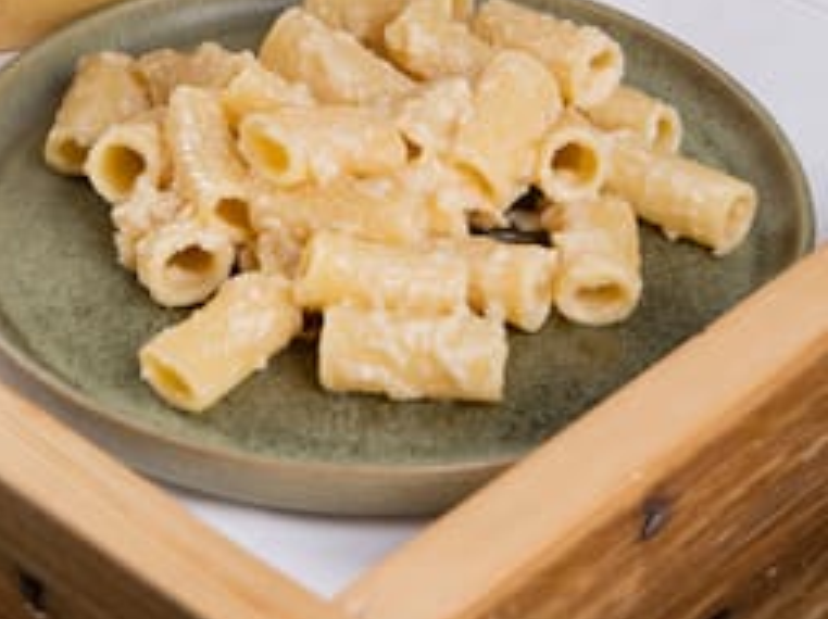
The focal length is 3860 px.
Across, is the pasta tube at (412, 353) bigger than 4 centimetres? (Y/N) N
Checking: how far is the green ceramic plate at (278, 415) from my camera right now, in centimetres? Relative to the camera, the green ceramic plate at (278, 415) sits at a depth of 100.3 centimetres.
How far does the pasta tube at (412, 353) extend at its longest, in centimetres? Taking its longest dimension, the pasta tube at (412, 353) measures about 4.8 centimetres.
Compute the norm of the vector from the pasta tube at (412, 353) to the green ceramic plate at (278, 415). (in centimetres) Going straight from the pasta tube at (412, 353) to the green ceramic plate at (278, 415) covers 3.8 centimetres.
